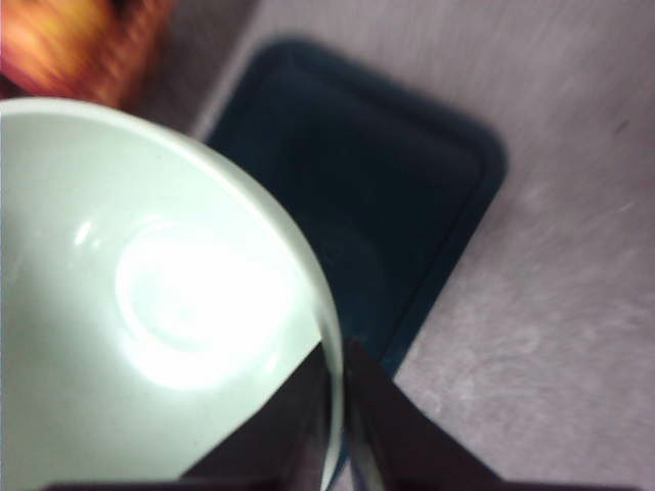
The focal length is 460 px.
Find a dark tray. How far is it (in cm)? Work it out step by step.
Position in the image: (387, 178)
Endpoints: (216, 127), (455, 261)
Size in the image = sqrt((455 - 216)**2 + (261 - 127)**2) = 274 px
Actual size ~ 15.4 cm
Depth = focal length * actual size / size in the image = 460 * 15.4 / 274 = 25.9 cm
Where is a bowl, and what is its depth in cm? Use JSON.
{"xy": [167, 297], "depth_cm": 15.9}
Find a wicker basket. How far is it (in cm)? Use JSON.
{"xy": [126, 60], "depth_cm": 24.5}
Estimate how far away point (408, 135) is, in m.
0.251
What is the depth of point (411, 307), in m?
0.248
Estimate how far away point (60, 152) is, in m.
0.127
